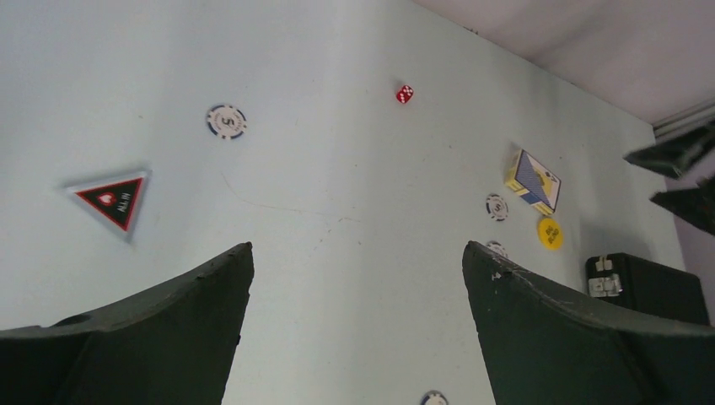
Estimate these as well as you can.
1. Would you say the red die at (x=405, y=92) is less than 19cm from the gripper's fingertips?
Nope.
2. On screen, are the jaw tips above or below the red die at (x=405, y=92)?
Below.
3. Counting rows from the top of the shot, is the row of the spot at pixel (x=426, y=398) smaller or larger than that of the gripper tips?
Larger.
